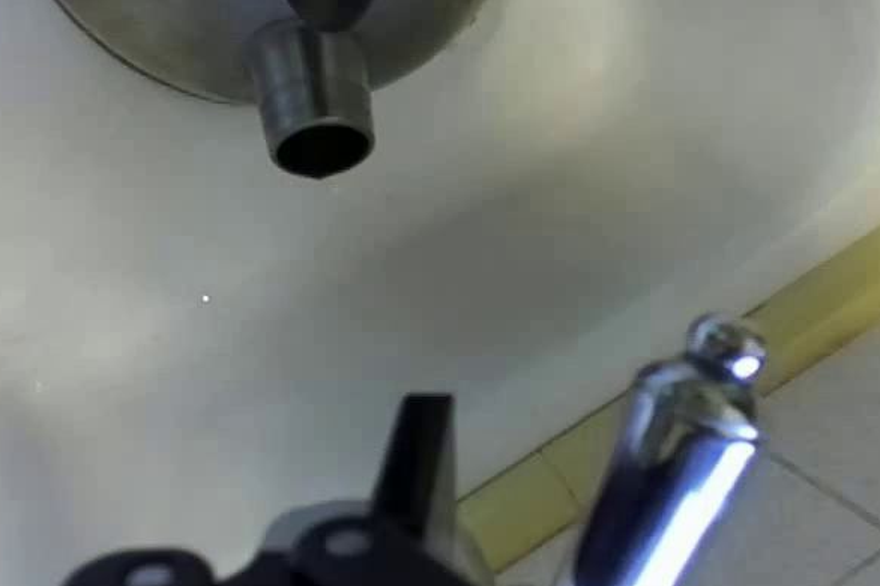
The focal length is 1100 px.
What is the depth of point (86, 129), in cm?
43.9
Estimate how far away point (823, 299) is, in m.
0.41
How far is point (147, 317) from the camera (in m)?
0.46
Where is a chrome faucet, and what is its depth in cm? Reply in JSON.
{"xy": [687, 445], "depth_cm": 15.0}
